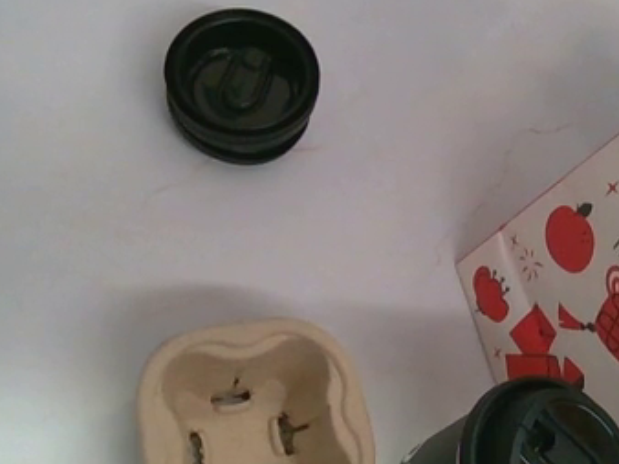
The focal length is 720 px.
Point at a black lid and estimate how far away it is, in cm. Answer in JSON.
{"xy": [240, 70], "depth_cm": 43.7}
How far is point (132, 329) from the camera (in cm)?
38.2
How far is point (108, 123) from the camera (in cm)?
42.4
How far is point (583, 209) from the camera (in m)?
0.366
